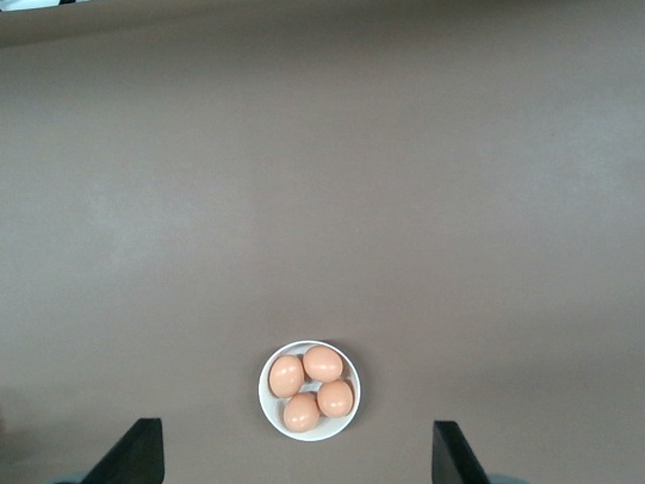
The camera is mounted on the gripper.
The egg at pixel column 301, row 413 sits 20.9 in from the camera.
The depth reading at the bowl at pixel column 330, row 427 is 21.3 in.
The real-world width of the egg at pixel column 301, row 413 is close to 1.6 in.
